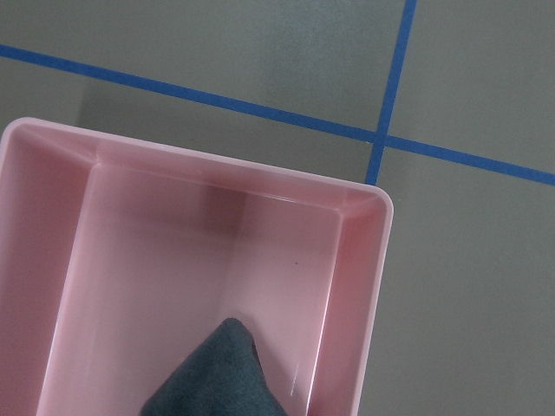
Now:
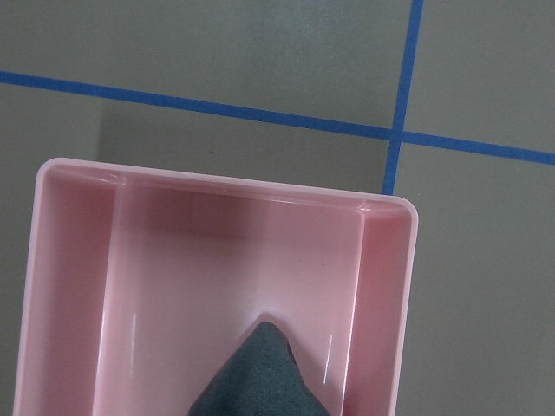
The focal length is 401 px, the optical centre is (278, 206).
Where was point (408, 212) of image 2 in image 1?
[384, 204]
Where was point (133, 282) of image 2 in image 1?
[97, 267]
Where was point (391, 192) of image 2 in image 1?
hidden
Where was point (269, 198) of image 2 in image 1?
[247, 190]
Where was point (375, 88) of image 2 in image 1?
[362, 91]
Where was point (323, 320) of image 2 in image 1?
[293, 322]
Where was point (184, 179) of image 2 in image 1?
[156, 153]
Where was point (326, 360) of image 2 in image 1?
[294, 369]
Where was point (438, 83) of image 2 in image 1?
[425, 91]
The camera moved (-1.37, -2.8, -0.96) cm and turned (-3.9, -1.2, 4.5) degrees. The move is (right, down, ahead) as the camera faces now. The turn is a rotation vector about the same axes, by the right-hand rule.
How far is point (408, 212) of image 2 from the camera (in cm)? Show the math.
In image 1: (384, 204)
Lens distortion: small
Without the rotation = (384, 204) rotated by (3.9, 1.2, -4.5) degrees = (392, 168)
Parallax in y = 168 - 212 = -44 px
Pixels from centre = 168 - 206 = -38 px
Depth = (focal length × move down - pixels from centre × move ahead) / parallax = (401 × (-2.8) - (-38) × (-0.96)) / (-44) = (-1122.8 - 36.48) / (-44) = -1159.28 / (-44) = 26.3 cm
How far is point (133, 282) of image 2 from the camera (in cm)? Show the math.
In image 1: (97, 267)
Lens distortion: small
Without the rotation = (97, 267) rotated by (3.9, 1.2, -4.5) degrees = (113, 252)
Parallax in y = 252 - 282 = -30 px
Pixels from centre = 252 - 206 = 46 px
Depth = (focal length × move down - pixels from centre × move ahead) / parallax = (401 × (-2.8) - 46 × (-0.96)) / (-30) = (-1122.8 - (-44.16)) / (-30) = -1078.64 / (-30) = 36.0 cm
